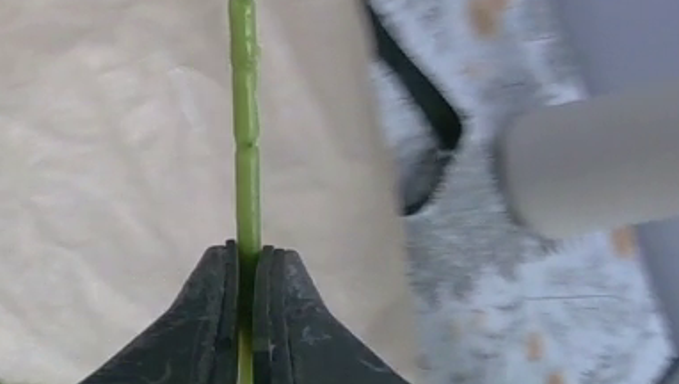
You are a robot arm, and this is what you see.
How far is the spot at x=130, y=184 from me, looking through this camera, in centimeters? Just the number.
34.8
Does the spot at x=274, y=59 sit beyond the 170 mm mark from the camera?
yes
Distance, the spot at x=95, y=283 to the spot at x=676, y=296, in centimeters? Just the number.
58.2
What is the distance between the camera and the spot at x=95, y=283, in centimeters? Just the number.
33.0
